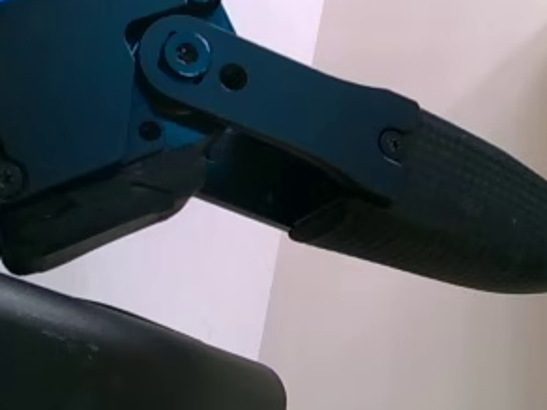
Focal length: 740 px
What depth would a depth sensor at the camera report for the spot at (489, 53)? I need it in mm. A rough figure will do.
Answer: 764 millimetres.
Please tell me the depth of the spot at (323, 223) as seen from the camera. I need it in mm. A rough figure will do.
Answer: 98 millimetres.
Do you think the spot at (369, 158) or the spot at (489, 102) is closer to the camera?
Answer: The spot at (369, 158).
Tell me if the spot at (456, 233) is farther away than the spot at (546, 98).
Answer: No.
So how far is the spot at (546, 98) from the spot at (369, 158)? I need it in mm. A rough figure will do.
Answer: 692 millimetres.
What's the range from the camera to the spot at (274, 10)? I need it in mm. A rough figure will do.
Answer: 508 millimetres.
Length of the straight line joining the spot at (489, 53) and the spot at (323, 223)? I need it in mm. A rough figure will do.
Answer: 717 millimetres.
